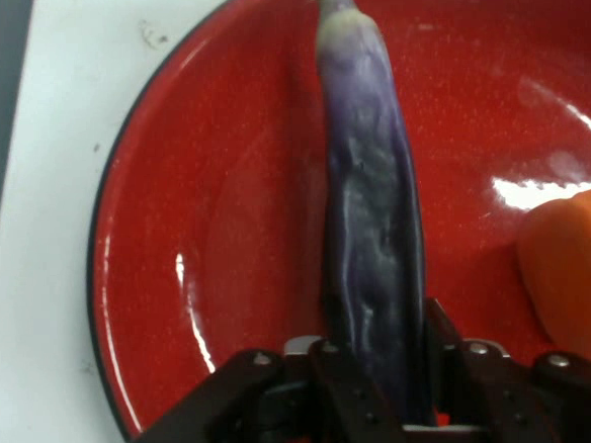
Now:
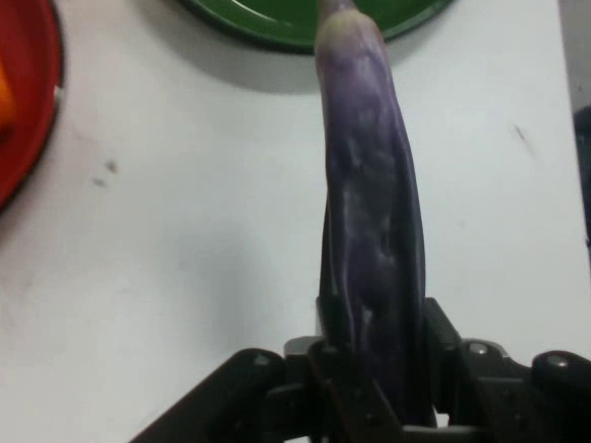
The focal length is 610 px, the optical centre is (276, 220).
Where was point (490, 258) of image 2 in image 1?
out of view
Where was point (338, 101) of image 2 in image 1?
moved
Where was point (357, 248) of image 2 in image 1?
moved
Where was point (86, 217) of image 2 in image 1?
out of view
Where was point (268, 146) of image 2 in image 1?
out of view
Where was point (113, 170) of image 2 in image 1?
out of view
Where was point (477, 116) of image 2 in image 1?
out of view
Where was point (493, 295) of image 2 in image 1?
out of view
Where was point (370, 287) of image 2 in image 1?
moved
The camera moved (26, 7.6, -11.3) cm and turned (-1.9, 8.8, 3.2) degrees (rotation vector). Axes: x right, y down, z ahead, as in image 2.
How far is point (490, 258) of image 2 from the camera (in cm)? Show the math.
In image 1: out of view, so can't triangulate
Depth ≈ 35.2 cm
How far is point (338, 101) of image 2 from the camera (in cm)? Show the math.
In image 1: it moved, so can't triangulate
Depth ≈ 17.2 cm
